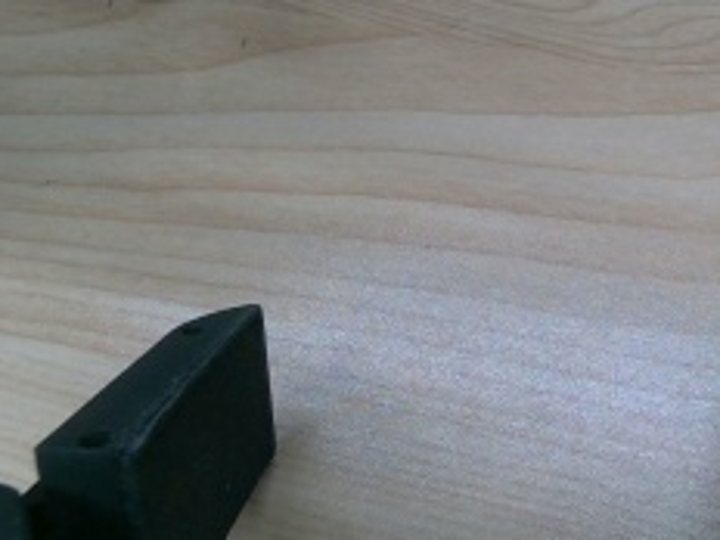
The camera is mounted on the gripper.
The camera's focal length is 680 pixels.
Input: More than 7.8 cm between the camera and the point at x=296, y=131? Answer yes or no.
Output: Yes
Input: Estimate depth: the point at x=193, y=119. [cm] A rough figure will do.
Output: The point at x=193, y=119 is at a depth of 20 cm.
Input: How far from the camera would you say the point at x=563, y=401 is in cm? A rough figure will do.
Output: Seen from the camera, the point at x=563, y=401 lies at a depth of 14 cm.
